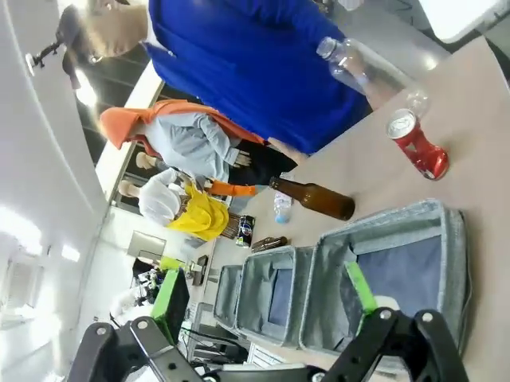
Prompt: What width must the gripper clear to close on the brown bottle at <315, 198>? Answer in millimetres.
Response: Around 52 mm, I'd say.

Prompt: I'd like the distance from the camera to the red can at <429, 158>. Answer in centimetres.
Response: Estimated at 38.3 cm.

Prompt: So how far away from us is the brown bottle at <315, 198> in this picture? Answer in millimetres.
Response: About 571 mm.

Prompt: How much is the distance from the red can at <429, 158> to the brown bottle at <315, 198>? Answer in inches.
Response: Close to 9.6 in.

